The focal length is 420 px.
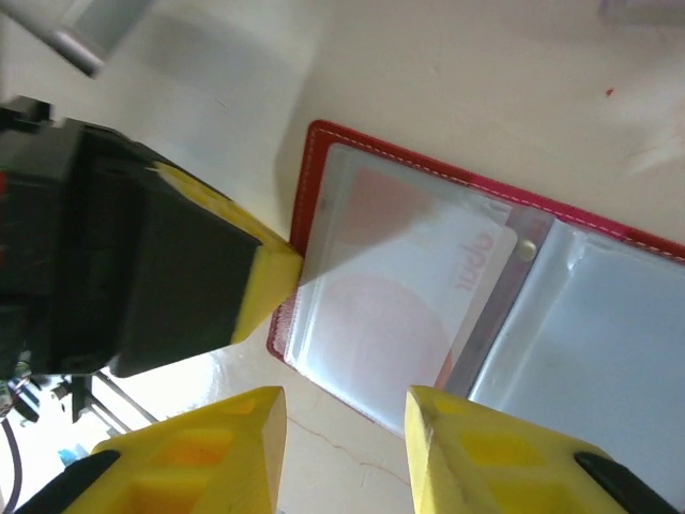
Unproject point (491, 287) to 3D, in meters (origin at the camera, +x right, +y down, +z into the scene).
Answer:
(0.045, 0.009, 0.124)

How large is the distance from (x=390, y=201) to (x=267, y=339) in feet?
0.300

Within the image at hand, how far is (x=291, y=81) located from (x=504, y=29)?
0.070 m

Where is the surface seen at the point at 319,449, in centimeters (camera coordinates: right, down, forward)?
(-1.0, 9.0, 19.5)

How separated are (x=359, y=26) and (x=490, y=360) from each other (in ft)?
0.364

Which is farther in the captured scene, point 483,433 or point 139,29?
point 139,29

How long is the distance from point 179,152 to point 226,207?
0.058 m

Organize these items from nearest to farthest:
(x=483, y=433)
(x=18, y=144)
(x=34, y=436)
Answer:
(x=483, y=433) → (x=18, y=144) → (x=34, y=436)

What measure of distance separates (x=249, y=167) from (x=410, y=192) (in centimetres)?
6.8

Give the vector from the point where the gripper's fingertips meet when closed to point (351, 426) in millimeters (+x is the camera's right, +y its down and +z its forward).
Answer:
(3, 40, 87)

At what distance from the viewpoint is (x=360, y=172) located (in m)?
0.141

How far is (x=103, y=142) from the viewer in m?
0.119

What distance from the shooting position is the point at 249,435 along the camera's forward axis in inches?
2.70

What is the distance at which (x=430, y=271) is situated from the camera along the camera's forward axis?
133 mm

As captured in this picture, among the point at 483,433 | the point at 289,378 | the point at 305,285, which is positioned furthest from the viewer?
the point at 289,378

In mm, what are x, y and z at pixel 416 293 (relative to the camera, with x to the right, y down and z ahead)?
(25, 12, 138)

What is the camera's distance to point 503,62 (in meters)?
0.113

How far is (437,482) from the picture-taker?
0.066 meters

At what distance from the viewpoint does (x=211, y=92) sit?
0.165m

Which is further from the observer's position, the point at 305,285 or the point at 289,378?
the point at 289,378

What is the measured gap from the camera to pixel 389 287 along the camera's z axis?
14.4 centimetres

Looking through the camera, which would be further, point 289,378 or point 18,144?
point 289,378

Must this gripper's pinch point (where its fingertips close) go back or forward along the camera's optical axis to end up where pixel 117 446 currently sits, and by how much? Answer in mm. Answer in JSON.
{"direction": "back", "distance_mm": 29}

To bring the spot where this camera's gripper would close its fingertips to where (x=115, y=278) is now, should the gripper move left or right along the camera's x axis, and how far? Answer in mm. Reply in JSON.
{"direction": "left", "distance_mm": 64}

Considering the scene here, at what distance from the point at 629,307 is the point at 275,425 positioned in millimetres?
93

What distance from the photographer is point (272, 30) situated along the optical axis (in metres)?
0.144

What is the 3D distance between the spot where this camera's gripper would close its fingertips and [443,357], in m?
0.055
